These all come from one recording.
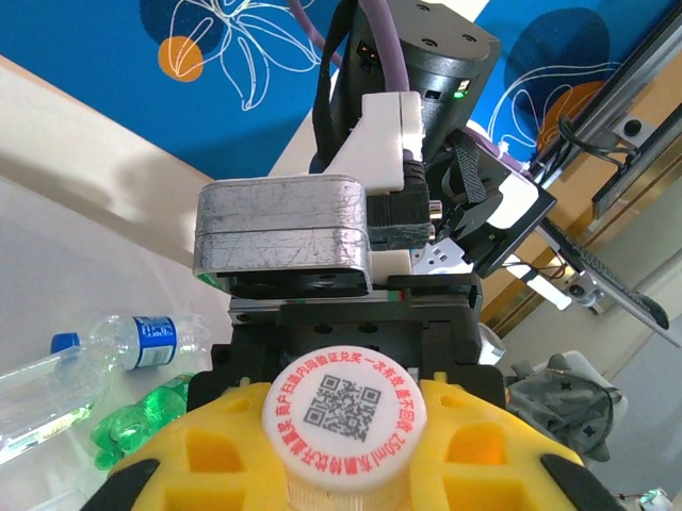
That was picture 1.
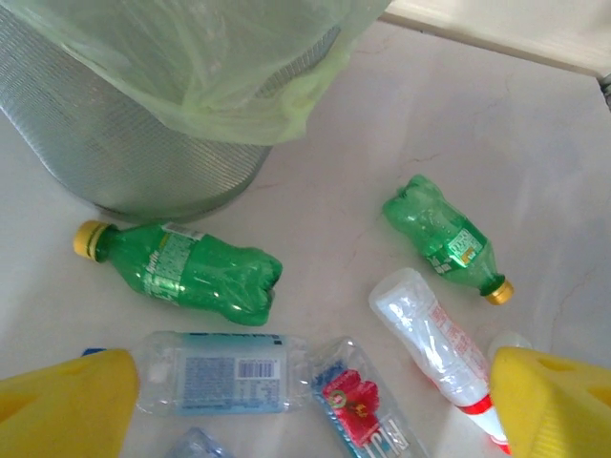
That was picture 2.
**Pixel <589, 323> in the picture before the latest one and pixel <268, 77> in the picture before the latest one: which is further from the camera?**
Pixel <589, 323> in the picture before the latest one.

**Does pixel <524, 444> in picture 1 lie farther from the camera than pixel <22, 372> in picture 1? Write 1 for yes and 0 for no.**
0

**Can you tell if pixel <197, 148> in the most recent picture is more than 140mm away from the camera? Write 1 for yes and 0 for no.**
1

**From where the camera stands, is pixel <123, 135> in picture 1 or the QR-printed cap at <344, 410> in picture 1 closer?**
The QR-printed cap at <344, 410> in picture 1.

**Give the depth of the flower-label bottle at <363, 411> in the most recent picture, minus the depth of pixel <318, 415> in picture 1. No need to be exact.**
216mm.

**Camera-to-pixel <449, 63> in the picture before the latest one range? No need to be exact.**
152mm.

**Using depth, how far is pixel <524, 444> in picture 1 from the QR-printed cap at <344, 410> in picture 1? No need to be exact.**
28mm.

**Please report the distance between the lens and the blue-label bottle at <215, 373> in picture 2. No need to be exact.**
259mm.

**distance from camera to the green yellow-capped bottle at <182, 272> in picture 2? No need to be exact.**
273mm.

